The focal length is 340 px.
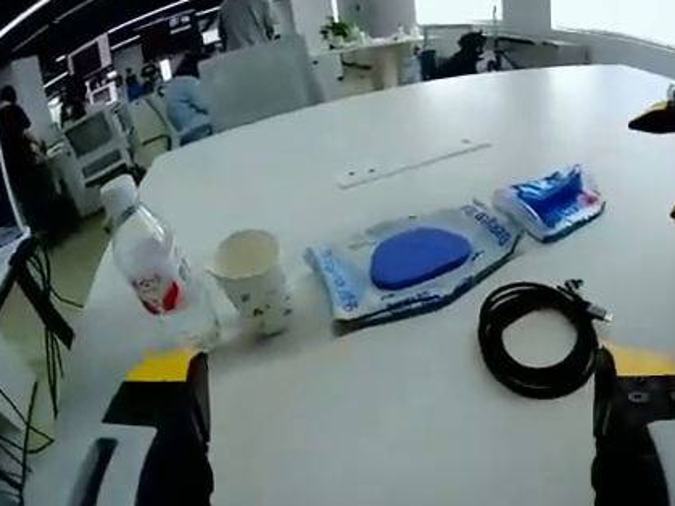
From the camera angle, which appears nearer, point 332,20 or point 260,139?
point 260,139

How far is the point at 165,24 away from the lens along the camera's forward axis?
2403mm

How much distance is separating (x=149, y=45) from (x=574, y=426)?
3.673 metres

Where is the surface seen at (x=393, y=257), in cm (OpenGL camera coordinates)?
(5.8, -0.4, -35.0)

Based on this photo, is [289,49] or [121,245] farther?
[289,49]

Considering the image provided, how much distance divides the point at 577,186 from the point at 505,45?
2668 mm

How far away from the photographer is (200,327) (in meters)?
0.299

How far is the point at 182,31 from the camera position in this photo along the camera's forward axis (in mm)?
2504

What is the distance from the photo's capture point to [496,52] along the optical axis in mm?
2295

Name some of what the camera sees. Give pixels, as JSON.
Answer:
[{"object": "water bottle", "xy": [158, 266]}, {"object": "paper cup", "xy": [250, 274]}]

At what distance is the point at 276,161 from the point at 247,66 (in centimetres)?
71.0

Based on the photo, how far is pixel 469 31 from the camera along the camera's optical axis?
2233 millimetres

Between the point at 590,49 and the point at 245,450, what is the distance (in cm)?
286.2

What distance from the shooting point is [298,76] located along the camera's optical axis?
1184 mm

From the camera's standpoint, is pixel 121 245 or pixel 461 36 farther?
pixel 461 36

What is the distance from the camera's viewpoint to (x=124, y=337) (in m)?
0.348

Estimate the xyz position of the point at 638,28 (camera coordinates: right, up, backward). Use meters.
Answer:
(1.998, 1.484, -1.222)

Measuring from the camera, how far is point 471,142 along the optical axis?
0.579 m
